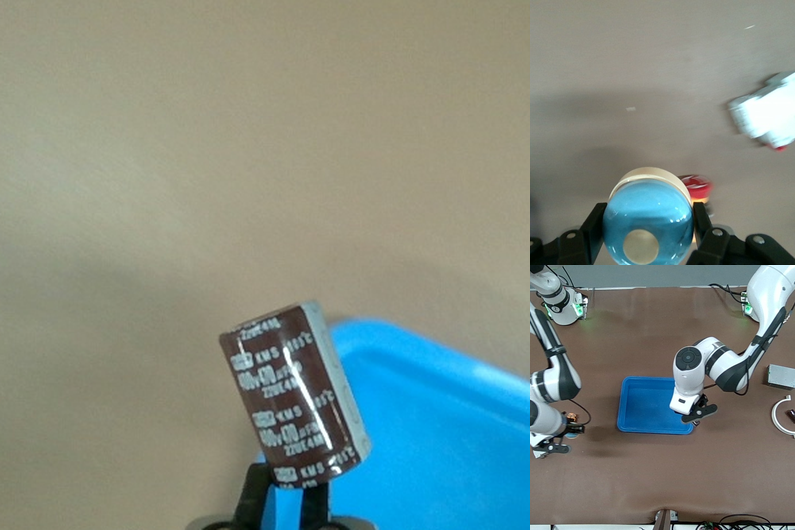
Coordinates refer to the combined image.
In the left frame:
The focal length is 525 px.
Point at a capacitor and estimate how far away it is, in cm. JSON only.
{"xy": [294, 391], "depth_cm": 12.9}
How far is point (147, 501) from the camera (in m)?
0.307
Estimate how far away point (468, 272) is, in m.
0.294
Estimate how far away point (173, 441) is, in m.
0.305
